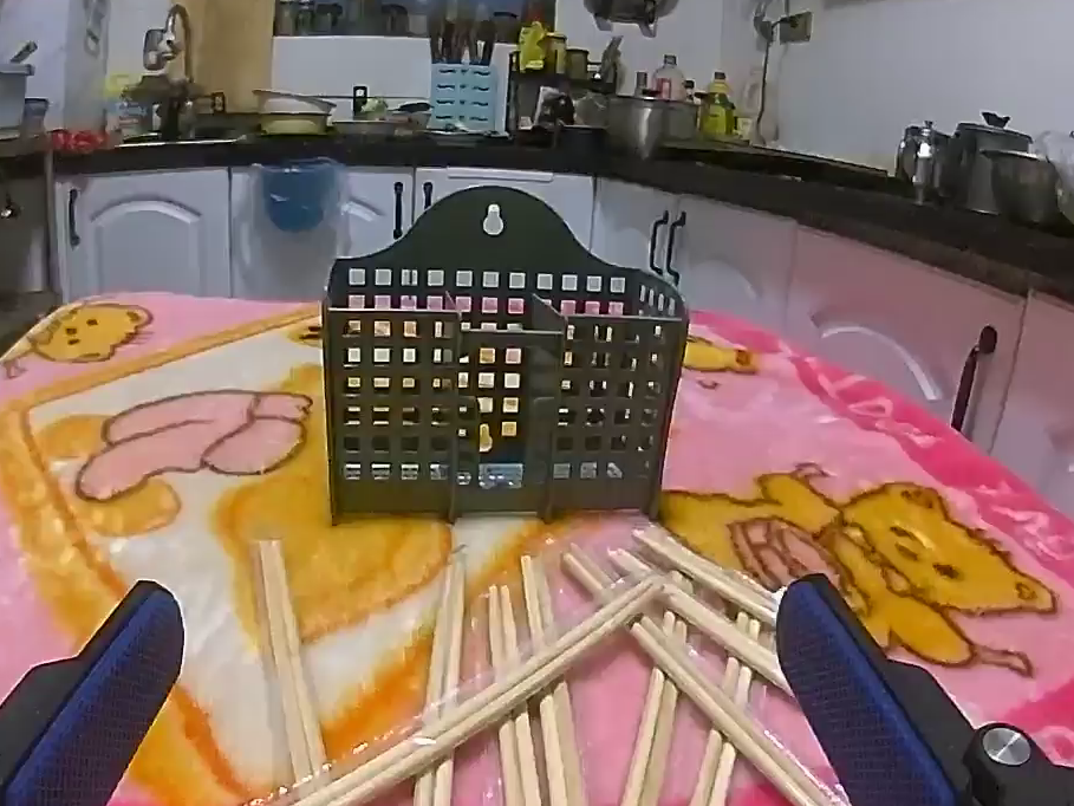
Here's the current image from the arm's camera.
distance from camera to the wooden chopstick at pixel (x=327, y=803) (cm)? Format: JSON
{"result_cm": 18}
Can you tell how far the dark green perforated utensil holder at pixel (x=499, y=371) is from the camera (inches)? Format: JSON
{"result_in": 14}
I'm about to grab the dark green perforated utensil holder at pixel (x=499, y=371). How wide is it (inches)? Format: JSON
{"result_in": 7}
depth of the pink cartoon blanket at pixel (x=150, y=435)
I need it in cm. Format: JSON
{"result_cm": 44}
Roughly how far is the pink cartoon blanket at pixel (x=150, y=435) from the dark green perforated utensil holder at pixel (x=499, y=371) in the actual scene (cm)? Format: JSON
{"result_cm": 24}
